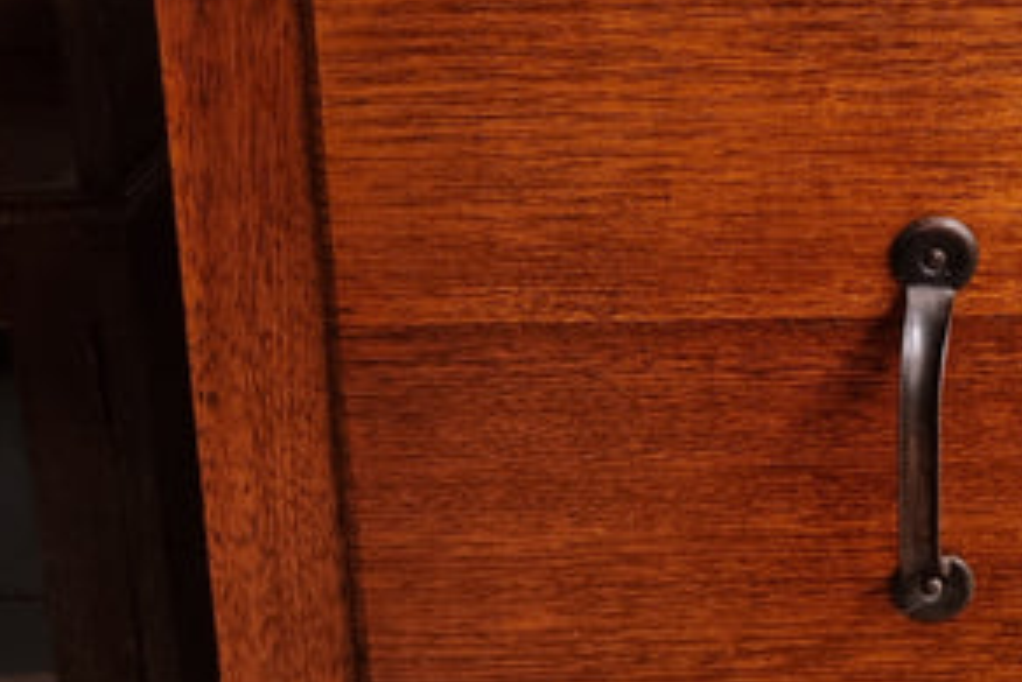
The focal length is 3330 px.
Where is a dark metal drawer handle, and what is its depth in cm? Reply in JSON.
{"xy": [925, 414], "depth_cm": 89.9}
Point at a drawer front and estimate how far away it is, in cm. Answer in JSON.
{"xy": [757, 417], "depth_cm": 91.9}
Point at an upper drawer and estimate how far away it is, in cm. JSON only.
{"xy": [897, 131], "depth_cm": 89.2}
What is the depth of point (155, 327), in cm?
106.7
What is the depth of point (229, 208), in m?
0.898
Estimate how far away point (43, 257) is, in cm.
104.8
